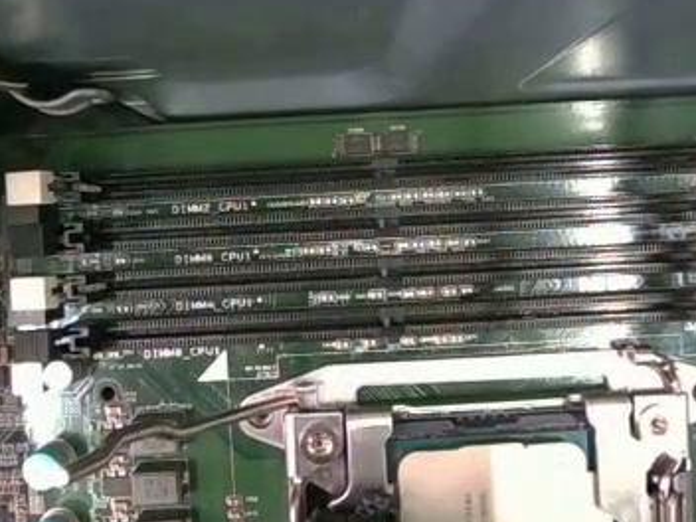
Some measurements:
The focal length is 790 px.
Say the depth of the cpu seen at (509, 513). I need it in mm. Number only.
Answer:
162
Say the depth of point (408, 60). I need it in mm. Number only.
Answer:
134
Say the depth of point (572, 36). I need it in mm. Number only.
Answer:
122
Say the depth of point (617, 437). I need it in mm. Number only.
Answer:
165
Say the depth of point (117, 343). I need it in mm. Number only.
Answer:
164
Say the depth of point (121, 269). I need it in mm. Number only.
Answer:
162
